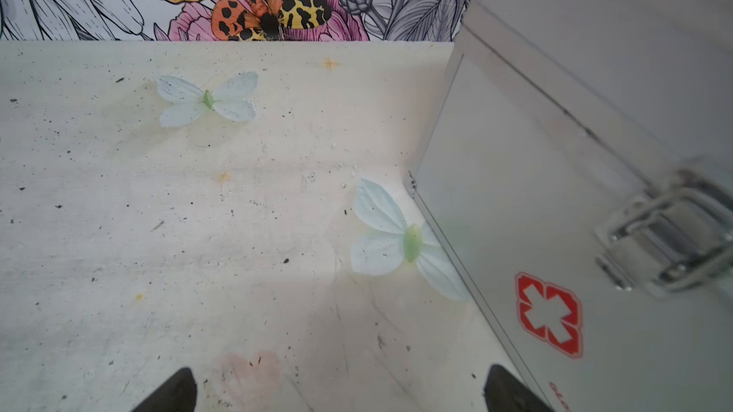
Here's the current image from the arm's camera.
(1) Align with the closed silver metal case near (x=605, y=212): left or right?
Solution: right
(2) Given the gripper's current pointing direction, how far ahead of the fingertips is the closed silver metal case near (x=605, y=212) in m? Number only.
Solution: 0.035
(3) How should the TCP move vertically in its camera image, up or down, to point straight at the closed silver metal case near (x=605, y=212)?
Solution: up
